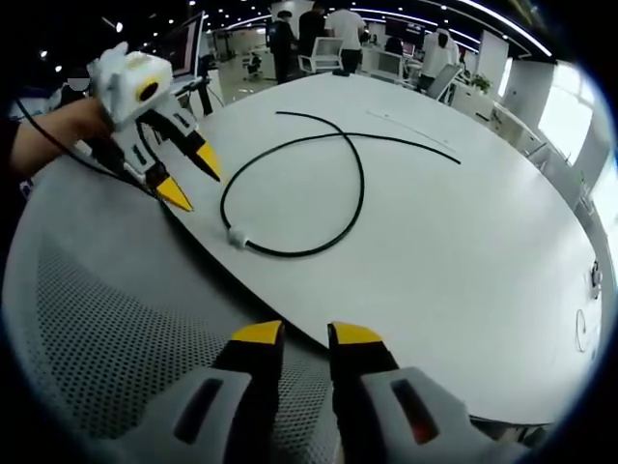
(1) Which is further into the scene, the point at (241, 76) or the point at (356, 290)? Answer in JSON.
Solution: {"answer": "point at (241, 76)"}
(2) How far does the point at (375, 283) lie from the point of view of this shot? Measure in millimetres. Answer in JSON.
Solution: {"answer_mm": 232}
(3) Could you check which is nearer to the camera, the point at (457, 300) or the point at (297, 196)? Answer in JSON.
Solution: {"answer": "point at (457, 300)"}
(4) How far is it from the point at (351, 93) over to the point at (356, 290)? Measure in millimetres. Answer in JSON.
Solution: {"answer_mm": 749}
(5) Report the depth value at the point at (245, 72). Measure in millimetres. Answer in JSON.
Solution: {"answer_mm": 3389}
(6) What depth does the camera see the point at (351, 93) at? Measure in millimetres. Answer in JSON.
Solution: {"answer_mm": 642}
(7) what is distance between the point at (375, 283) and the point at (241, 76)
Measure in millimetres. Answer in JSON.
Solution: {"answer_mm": 5273}
